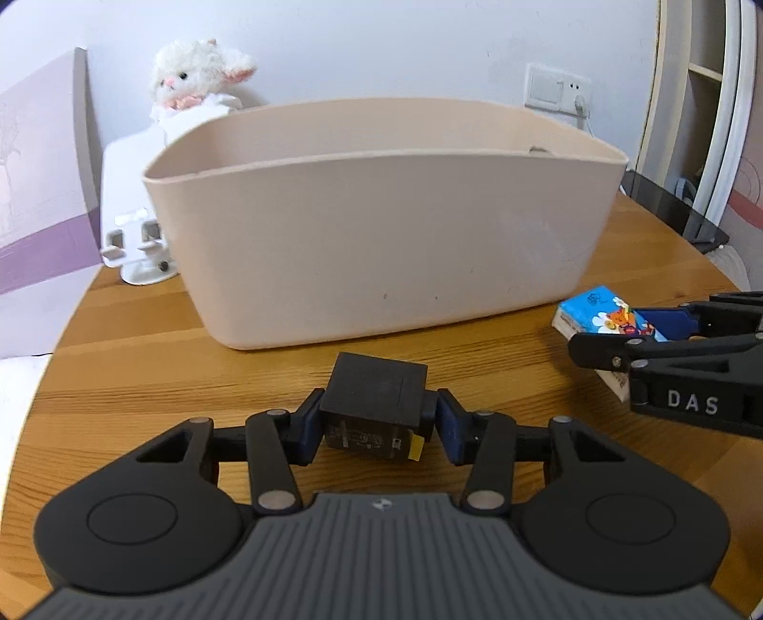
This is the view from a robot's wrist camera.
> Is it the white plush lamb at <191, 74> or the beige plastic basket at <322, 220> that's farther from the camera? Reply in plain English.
Given the white plush lamb at <191, 74> and the beige plastic basket at <322, 220>, the farther one from the lens is the white plush lamb.
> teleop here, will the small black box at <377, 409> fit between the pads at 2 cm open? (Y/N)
N
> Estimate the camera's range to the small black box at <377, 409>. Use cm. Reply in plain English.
From the lens, the small black box at <377, 409> is about 12.9 cm away.
